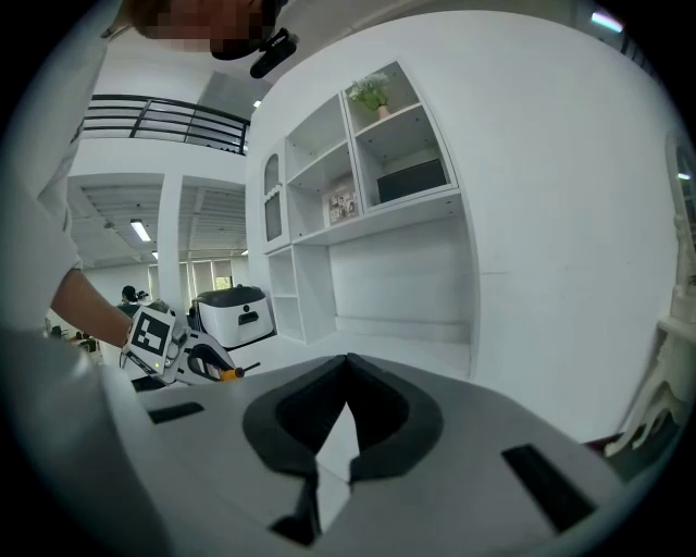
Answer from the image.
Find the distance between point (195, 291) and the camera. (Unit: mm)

3987 mm

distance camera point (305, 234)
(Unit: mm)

799 mm

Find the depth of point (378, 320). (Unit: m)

0.756 m

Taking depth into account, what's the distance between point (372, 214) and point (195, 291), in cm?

598.0 cm

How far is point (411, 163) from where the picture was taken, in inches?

23.2 in

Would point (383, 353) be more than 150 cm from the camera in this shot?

nope

